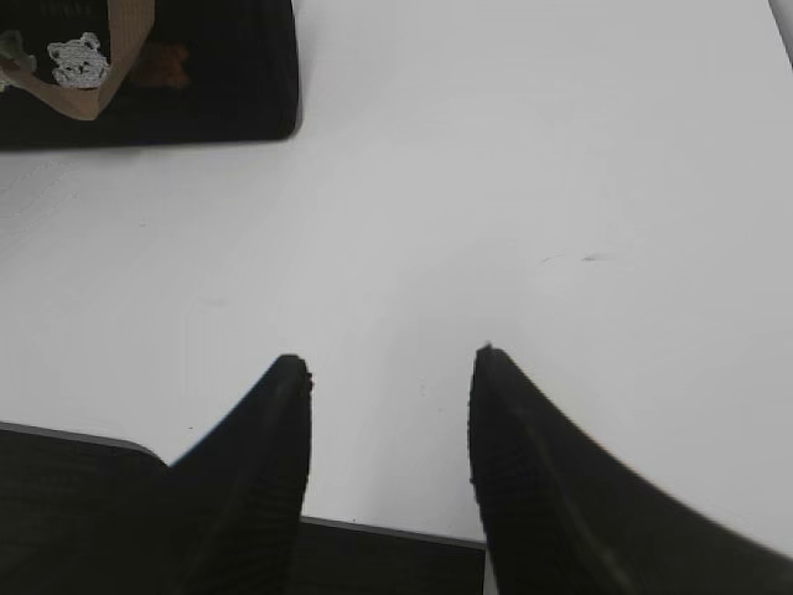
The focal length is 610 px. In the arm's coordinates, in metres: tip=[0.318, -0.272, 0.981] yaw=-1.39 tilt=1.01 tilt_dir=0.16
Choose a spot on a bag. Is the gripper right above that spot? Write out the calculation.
Bag: at (186, 74)
Spot straight below the gripper: (380, 566)
Offset right in the image ≈ -0.123 m
Offset up in the image ≈ 0.280 m
Image right, in the arm's axes = (cos(yaw), sin(yaw)) = (cos(-1.39), sin(-1.39)) = (0.180, -0.984)
Image up, in the arm's axes = (-sin(yaw), cos(yaw)) = (0.984, 0.180)
Move = offset right × image right + offset up × image up = -0.123 × (0.180, -0.984) + 0.280 × (0.984, 0.180) = (0.253, 0.171) m
Goal = tip + move = (0.318, -0.272) + (0.253, 0.171) = (0.571, -0.101) m
Length of the move = √(0.253² + 0.171²) = 0.305 m
Lined up (within 0.02 m)? 0.305 ≥ 0.02, so no
